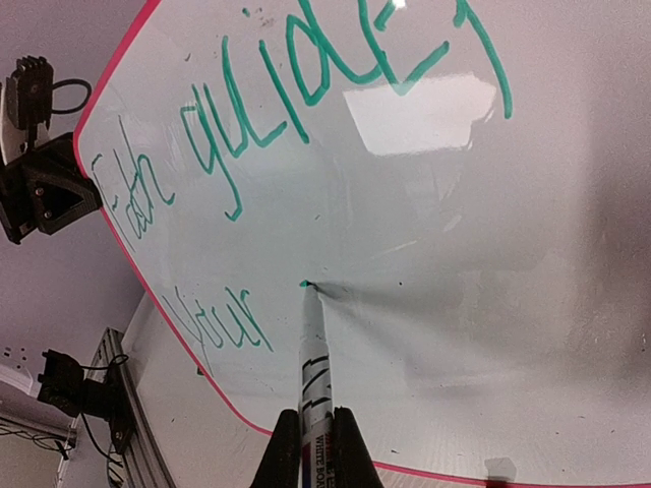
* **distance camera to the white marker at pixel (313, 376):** 10.1 cm.
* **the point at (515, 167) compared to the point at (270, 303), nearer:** The point at (515, 167).
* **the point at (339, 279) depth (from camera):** 13.6 cm.
